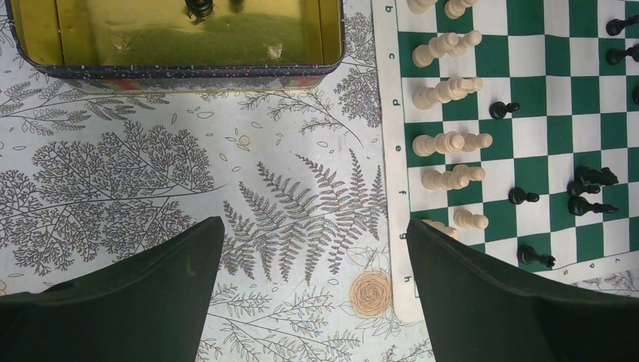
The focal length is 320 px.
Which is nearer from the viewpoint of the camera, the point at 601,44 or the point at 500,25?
the point at 500,25

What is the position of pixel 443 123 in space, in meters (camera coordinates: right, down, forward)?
(0.104, -0.052, 0.276)

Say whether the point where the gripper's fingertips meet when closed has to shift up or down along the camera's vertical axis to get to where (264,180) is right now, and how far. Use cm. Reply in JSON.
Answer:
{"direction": "up", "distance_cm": 2.2}

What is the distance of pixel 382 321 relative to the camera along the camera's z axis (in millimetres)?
270

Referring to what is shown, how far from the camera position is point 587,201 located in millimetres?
314

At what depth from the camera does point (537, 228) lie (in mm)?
308

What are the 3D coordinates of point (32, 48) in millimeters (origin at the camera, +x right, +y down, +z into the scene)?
(-146, -69, 162)

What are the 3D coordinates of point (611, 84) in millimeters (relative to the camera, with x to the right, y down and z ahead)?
(294, -102, 325)

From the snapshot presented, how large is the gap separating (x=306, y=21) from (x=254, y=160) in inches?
4.34

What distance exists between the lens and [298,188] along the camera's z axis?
247 millimetres

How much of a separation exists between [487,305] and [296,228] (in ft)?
0.59

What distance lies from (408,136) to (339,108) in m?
0.06

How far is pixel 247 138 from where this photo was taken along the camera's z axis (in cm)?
23.6

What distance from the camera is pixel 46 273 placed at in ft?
0.67

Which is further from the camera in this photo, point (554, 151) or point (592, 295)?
point (554, 151)

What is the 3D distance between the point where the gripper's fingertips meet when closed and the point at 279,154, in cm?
10.5

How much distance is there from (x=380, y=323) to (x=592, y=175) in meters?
0.25

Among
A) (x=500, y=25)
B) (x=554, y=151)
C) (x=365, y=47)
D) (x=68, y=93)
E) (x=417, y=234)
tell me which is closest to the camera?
(x=417, y=234)

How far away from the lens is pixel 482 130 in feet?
0.94

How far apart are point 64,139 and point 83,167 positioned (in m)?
0.02

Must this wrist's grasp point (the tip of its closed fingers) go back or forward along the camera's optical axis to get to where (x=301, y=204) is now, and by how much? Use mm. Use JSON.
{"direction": "forward", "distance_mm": 99}

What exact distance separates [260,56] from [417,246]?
17.3cm

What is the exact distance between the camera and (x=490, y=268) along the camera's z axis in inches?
3.44

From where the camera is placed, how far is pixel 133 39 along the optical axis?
21.0cm

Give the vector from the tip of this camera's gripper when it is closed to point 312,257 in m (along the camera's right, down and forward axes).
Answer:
(-0.005, 0.038, 0.103)

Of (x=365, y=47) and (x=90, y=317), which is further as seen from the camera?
(x=365, y=47)

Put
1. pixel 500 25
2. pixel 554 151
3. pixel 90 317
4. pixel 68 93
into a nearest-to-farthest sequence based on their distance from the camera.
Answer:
1. pixel 90 317
2. pixel 68 93
3. pixel 500 25
4. pixel 554 151
